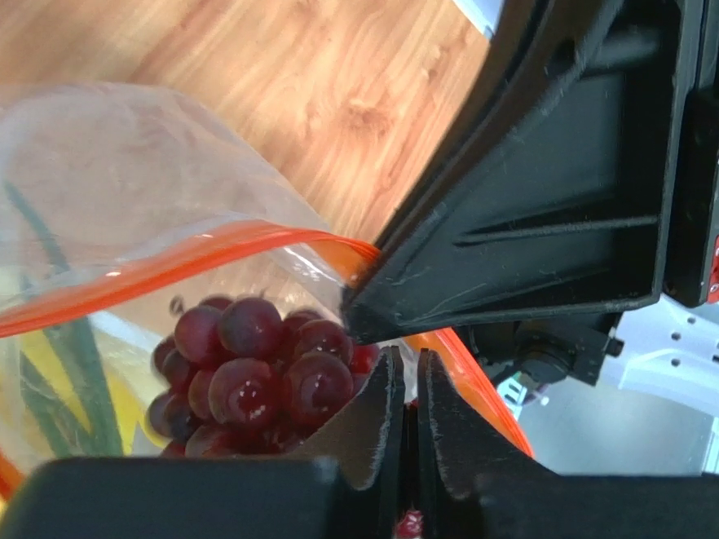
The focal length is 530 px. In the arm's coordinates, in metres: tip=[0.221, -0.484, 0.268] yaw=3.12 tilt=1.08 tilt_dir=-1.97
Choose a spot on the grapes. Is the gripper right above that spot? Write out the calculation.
Grapes: pixel (253, 379)
Spot straight below the gripper: (202, 349)
Offset right in the image ≈ -0.036 m (as if seen from straight overhead; perspective puts the point's pixel right of the landing spot)
Offset up in the image ≈ -0.004 m
Image right, in the arm's axes = (cos(yaw), sin(yaw)) = (cos(3.12), sin(3.12)) = (-1.000, 0.022)
Image up, in the arm's axes = (-sin(yaw), cos(yaw)) = (-0.022, -1.000)
Move = offset right × image right + offset up × image up = -0.036 × (-1.000, 0.022) + (-0.004) × (-0.022, -1.000) = (0.036, 0.003) m
Target = tip + move = (0.221, -0.484) + (0.036, 0.003) = (0.257, -0.481) m
Length of the move = √(0.036² + 0.003²) = 0.036 m
Lined up (within 0.02 m)? 0.036 ≥ 0.02, so no
